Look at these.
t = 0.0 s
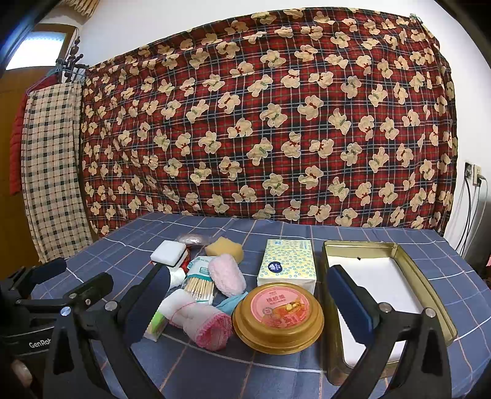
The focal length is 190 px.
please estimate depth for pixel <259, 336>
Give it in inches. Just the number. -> 6.9
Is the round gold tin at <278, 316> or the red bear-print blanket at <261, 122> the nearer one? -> round gold tin
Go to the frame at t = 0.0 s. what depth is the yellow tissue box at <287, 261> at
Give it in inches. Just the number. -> 11.9
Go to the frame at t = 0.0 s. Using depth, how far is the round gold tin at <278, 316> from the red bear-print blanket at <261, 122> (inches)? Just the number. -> 18.7
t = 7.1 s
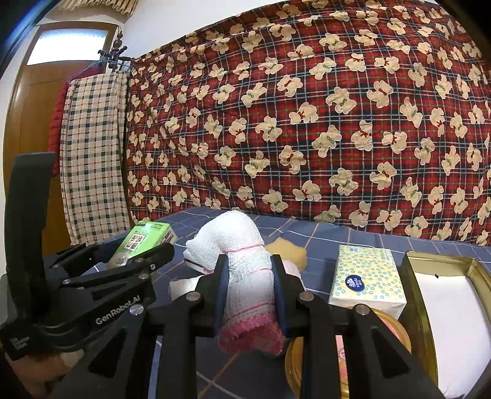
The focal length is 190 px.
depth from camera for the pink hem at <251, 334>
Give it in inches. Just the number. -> 3.0
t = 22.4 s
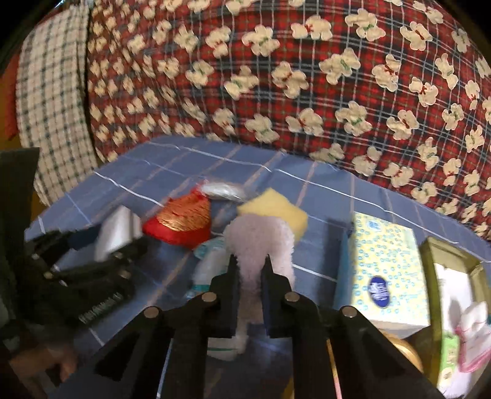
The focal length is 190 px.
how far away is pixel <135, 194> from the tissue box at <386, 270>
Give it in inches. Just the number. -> 13.8
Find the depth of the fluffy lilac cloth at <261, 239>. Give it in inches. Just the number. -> 4.6
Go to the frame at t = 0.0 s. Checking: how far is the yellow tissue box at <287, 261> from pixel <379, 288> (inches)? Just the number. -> 7.6
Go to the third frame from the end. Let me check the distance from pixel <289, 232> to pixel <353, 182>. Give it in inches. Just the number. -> 10.0
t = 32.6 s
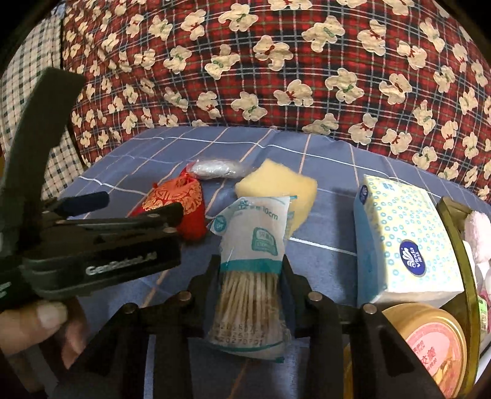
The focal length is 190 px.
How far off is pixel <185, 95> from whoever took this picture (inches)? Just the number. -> 14.3
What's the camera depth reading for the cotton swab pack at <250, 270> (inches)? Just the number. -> 3.7
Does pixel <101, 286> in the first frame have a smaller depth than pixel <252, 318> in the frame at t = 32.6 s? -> no
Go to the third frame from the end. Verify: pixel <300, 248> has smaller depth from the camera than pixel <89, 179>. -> yes
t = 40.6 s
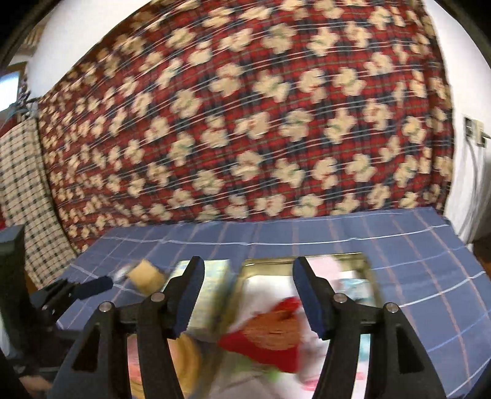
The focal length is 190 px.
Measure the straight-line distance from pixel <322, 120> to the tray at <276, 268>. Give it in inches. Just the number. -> 12.7
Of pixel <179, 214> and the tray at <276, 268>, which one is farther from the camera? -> pixel <179, 214>
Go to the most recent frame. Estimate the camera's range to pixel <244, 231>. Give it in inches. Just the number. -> 18.3
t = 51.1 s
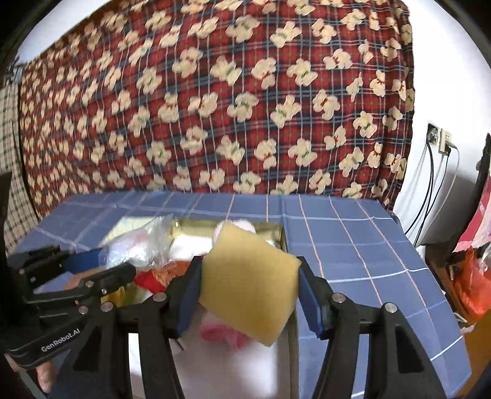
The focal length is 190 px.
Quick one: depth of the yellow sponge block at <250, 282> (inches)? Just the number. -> 3.9
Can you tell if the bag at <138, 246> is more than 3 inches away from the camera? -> yes
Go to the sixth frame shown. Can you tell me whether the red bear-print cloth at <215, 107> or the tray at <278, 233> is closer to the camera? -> tray
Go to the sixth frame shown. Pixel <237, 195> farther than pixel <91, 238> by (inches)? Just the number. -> 7.2
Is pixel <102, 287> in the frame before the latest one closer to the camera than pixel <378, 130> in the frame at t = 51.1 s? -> yes
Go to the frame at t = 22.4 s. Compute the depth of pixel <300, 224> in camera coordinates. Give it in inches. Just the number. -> 7.6
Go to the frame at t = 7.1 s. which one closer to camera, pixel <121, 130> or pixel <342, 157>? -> pixel <342, 157>
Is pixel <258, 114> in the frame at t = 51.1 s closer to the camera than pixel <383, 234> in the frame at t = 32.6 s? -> no
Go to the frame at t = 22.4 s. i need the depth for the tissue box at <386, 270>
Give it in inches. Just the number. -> 5.0
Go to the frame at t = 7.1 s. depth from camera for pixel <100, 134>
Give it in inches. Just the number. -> 26.8
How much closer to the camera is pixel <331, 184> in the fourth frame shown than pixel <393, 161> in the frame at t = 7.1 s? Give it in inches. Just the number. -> 4.4
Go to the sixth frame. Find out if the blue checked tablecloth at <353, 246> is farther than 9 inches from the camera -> yes
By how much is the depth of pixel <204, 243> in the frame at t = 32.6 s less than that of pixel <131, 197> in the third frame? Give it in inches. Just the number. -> 3.8
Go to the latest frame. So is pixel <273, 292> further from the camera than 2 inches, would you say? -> yes
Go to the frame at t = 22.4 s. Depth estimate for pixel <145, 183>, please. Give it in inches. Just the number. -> 11.8
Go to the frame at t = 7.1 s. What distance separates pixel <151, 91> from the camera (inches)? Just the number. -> 25.2
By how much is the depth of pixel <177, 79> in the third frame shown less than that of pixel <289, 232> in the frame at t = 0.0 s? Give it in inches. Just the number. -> 6.5
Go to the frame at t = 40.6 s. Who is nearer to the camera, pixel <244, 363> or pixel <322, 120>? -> pixel <244, 363>
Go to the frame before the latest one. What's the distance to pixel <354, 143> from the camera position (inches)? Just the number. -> 14.4
